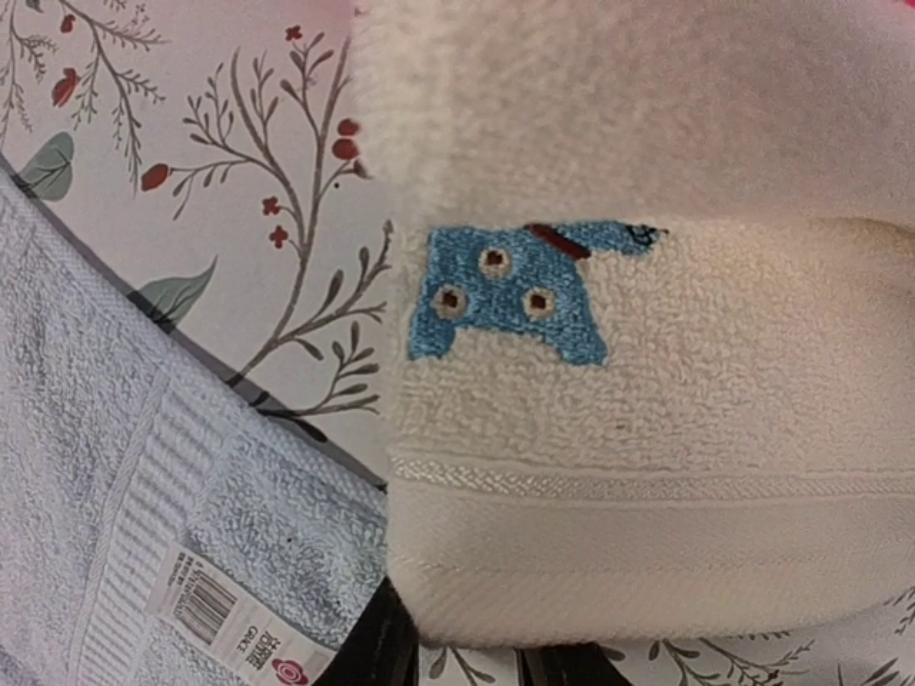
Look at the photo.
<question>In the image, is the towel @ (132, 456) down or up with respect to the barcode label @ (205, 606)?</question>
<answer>up</answer>
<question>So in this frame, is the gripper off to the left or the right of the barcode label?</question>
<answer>right</answer>
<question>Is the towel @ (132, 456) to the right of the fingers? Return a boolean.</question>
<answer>false</answer>
